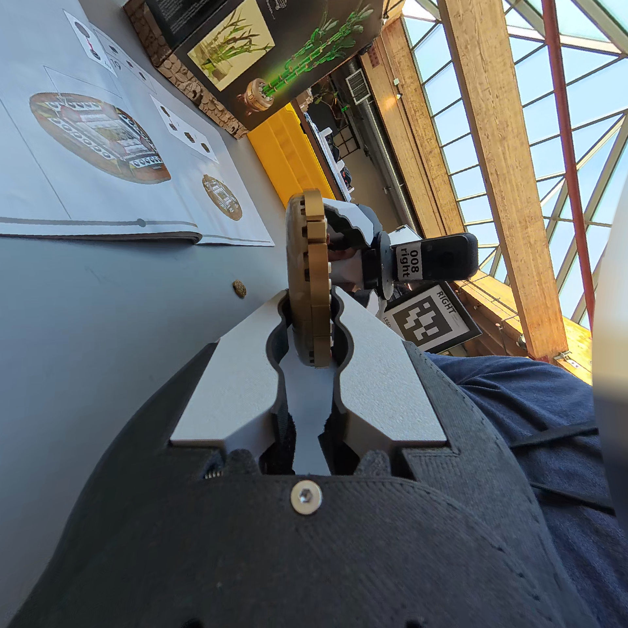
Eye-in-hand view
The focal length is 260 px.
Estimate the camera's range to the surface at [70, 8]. 15.9cm.
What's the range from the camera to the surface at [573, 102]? 479.7cm.
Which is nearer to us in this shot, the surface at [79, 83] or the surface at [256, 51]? The surface at [79, 83].
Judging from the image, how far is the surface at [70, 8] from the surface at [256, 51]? 20.8cm.
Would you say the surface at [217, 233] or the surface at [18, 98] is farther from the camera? The surface at [217, 233].
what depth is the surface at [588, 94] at 466.3cm.
